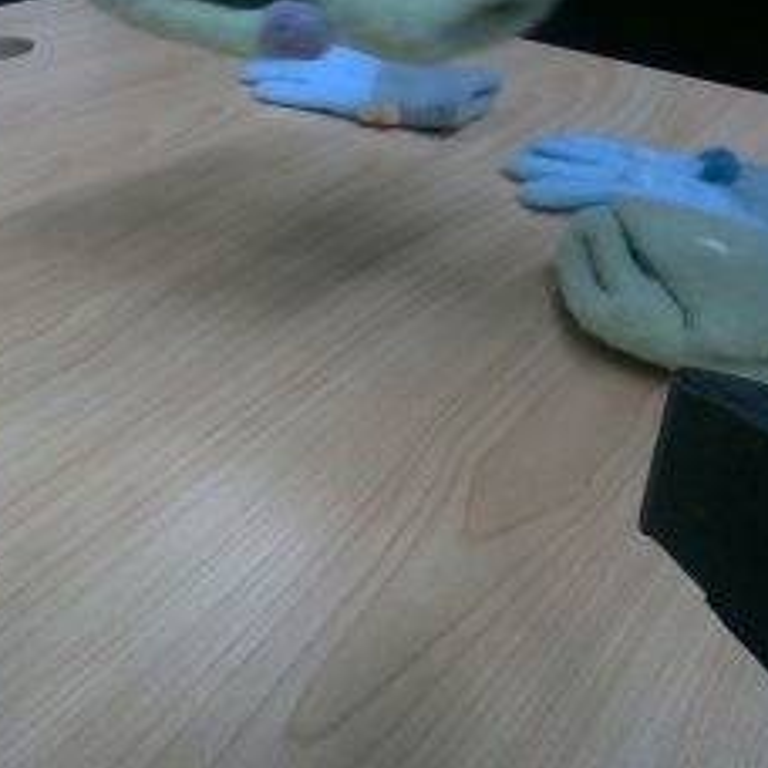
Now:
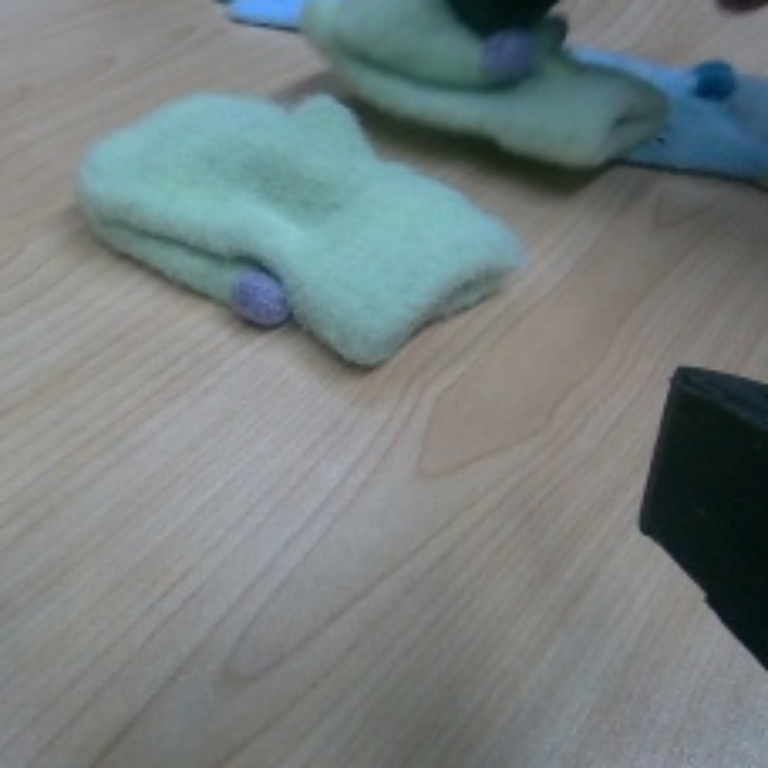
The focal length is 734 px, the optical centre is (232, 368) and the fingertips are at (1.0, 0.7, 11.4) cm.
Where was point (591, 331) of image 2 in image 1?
[620, 401]
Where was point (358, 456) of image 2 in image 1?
[406, 517]
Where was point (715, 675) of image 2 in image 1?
out of view
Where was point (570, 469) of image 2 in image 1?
[610, 534]
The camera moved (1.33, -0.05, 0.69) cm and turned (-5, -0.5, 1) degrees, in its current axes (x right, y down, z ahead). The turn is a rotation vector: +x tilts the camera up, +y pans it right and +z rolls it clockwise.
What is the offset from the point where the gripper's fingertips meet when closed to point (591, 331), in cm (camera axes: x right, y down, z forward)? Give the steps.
Match in image 1: (620, 401)
Lens distortion: small
Without the rotation = (620, 401) rotated by (5, 0.5, -1) degrees = (628, 330)
Parallax in x = 628 - 591 = 37 px
Pixels from centre = 628 - 232 = 396 px
Depth = (focal length × move right - pixels from centre × move ahead) / parallax = (734 × 1.33 - 396 × 0.69) / 37 = (976.22 - 273.24) / 37 = 702.98 / 37 = 19.0 cm
Right of the camera = (x - centre x) × depth / focal length = (591 - 232) × 19.0 / 734 = 9.3 cm
Down from the camera = (y - centre y) × depth / focal length = (331 - 368) × 19.0 / 734 = -1.0 cm
Offset = (right, down, depth) - fingertips = (9.3, -1.0, 19.0) - (1.0, 0.7, 11.4) = (8.3, -1.7, 7.6) cm
Is that point where the fingertips would close? no
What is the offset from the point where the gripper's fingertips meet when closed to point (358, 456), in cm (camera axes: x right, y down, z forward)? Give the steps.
Match in image 1: (406, 517)
Lens distortion: small
Without the rotation = (406, 517) rotated by (5, 0.5, -1) degrees = (412, 448)
Parallax in x = 412 - 358 = 54 px
Pixels from centre = 412 - 232 = 180 px
Depth = (focal length × move right - pixels from centre × move ahead) / parallax = (734 × 1.33 - 180 × 0.69) / 54 = (976.22 - 124.2) / 54 = 852.02 / 54 = 15.8 cm
Right of the camera = (x - centre x) × depth / focal length = (358 - 232) × 15.8 / 734 = 2.7 cm
Down from the camera = (y - centre y) × depth / focal length = (456 - 368) × 15.8 / 734 = 1.9 cm
Offset = (right, down, depth) - fingertips = (2.7, 1.9, 15.8) - (1.0, 0.7, 11.4) = (1.7, 1.2, 4.4) cm
Is that point where the fingertips would close? no
